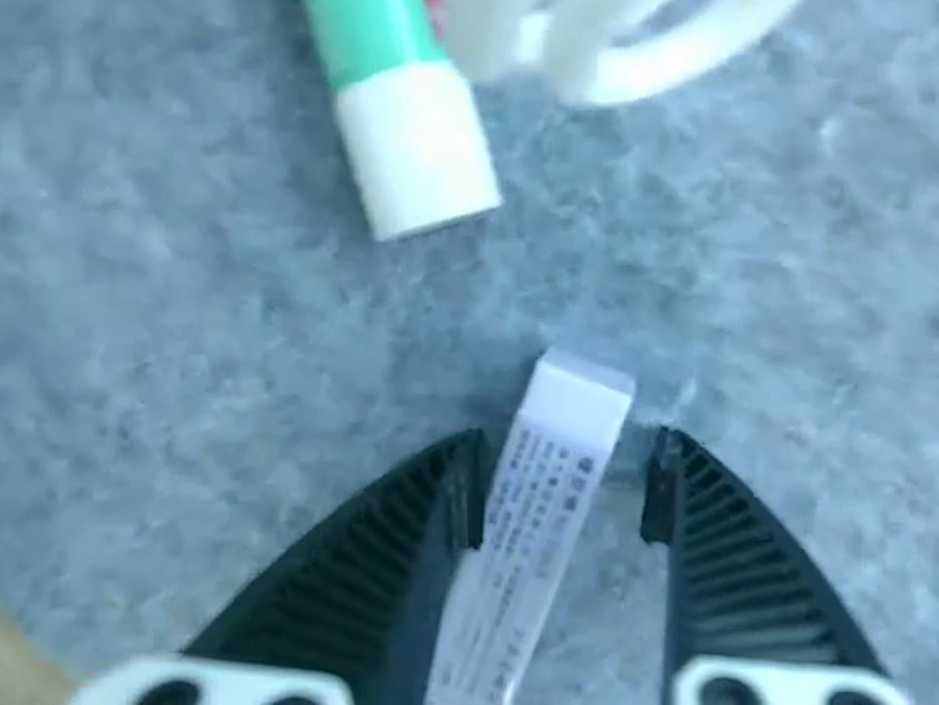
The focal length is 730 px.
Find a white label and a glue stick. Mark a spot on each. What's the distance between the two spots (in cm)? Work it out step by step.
White label: at (543, 541), depth ≈ 11.3 cm
Glue stick: at (392, 72), depth ≈ 10.2 cm
Offset across the image ≈ 7.2 cm
Depth offset = 11.3 − 10.2 = 1.1 cm
Distance = √(offset across the image² + depth offset²) = √(7.2² + 1.1²) = 7.3 cm
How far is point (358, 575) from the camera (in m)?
0.09
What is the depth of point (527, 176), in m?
0.12
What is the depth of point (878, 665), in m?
0.08
